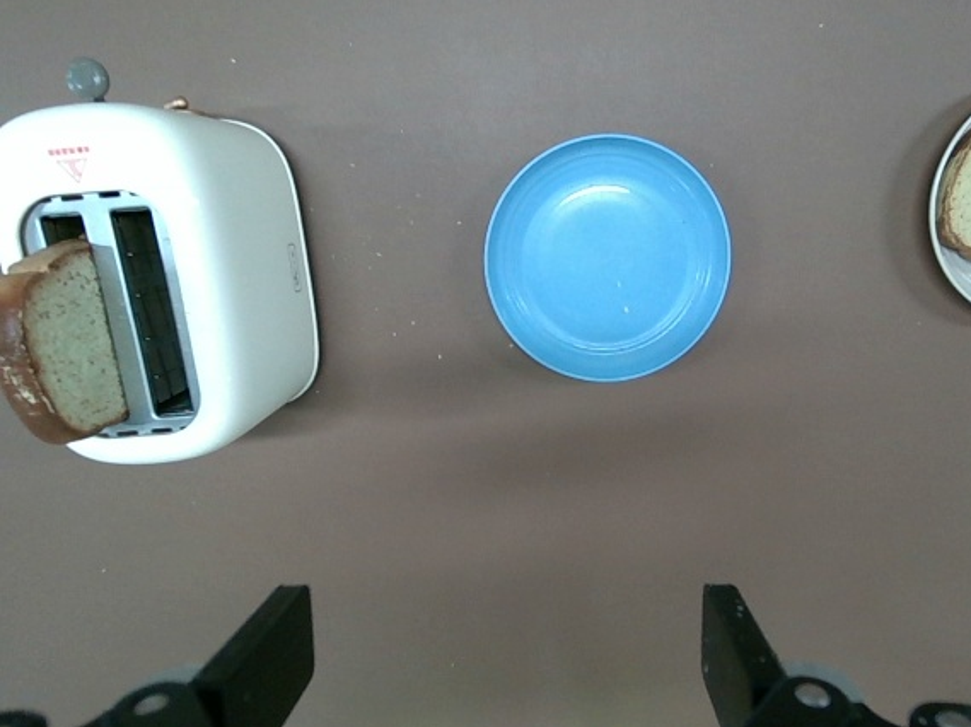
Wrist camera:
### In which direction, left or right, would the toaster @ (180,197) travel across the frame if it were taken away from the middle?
left

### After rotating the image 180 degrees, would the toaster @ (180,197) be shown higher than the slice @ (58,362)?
no

